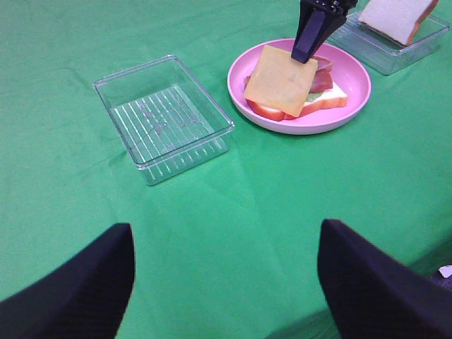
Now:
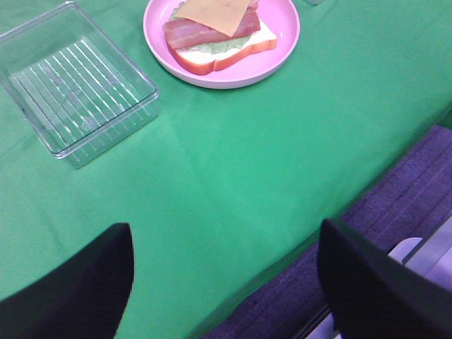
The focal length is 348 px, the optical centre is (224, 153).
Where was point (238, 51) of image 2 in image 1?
[309, 104]
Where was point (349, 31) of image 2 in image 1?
[421, 98]
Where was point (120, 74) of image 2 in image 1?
[201, 115]
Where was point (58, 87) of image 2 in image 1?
[148, 120]
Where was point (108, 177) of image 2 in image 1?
[176, 196]
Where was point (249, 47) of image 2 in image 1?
[320, 102]
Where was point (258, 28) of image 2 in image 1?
[331, 87]
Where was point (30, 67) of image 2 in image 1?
[129, 103]
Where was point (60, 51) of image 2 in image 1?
[155, 93]
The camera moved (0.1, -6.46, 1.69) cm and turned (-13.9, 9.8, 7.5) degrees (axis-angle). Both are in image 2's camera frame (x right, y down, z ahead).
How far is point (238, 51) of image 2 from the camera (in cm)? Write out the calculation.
In image 1: (309, 104)
Lens distortion: small
Corrected for the turn = (309, 104) rotated by (13.9, -9.8, -7.5) degrees = (238, 8)
Parallax in y = 8 - 51 = -43 px
Pixels from centre = 8 - 153 = -145 px
Depth = (focal length × move down - pixels from centre × move ahead) / parallax = (348 × (-6.46) - (-145) × 1.69) / (-43) = (-2248.08 - (-245.05)) / (-43) = -2003.03 / (-43) = 46.6 cm
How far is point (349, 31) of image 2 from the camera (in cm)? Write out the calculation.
In image 1: (421, 98)
Lens distortion: small
Corrected for the turn = (421, 98) rotated by (13.9, -9.8, -7.5) degrees = (346, -8)
Parallax in y = -8 - 31 = -39 px
Pixels from centre = -8 - 153 = -161 px
Depth = (focal length × move down - pixels from centre × move ahead) / parallax = (348 × (-6.46) - (-161) × 1.69) / (-39) = (-2248.08 - (-272.09)) / (-39) = -1975.99 / (-39) = 50.7 cm
